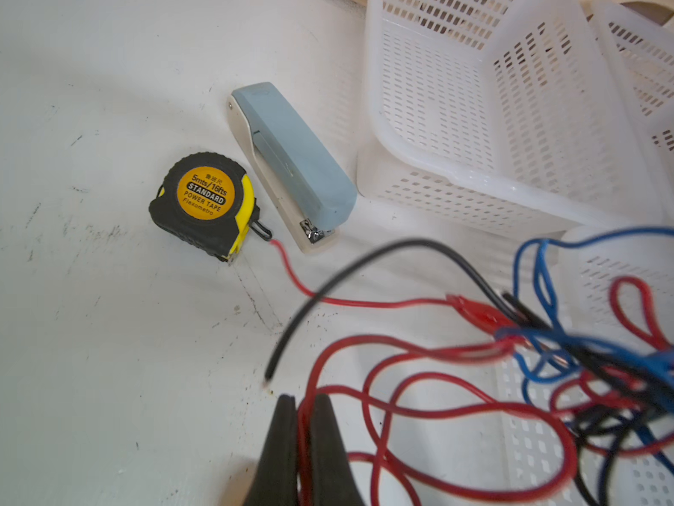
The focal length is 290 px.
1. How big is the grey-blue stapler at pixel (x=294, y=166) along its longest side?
About 13.8 cm.
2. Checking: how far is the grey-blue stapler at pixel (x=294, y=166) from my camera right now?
About 21.3 cm.
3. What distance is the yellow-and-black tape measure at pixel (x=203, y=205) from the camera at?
About 21.1 cm.
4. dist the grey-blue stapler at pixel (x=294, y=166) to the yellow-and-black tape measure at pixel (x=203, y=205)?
About 7.2 cm.
